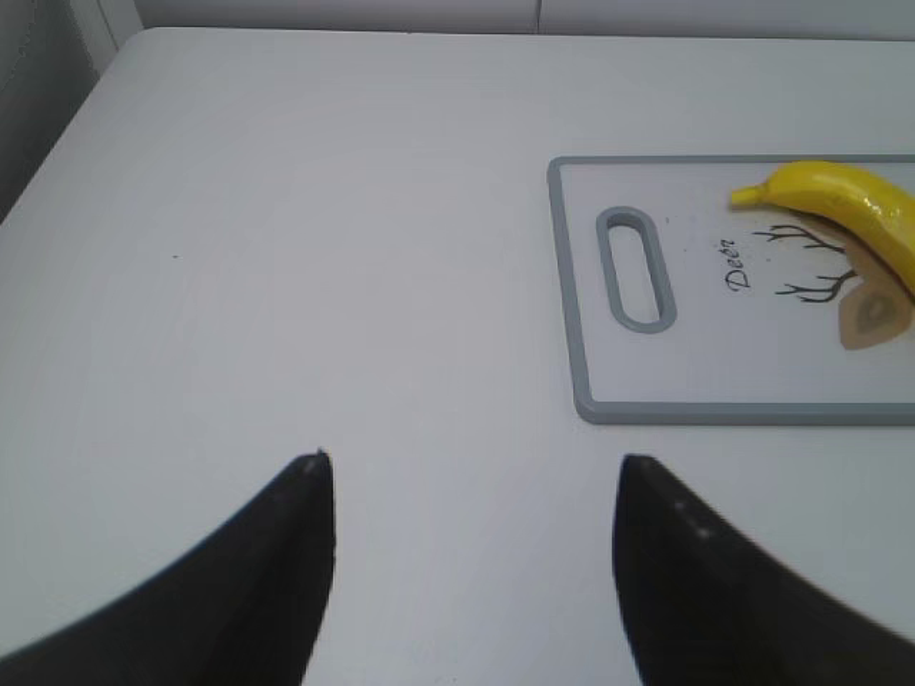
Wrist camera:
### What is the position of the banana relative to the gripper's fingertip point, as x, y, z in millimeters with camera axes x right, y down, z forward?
[245, -115, 337]

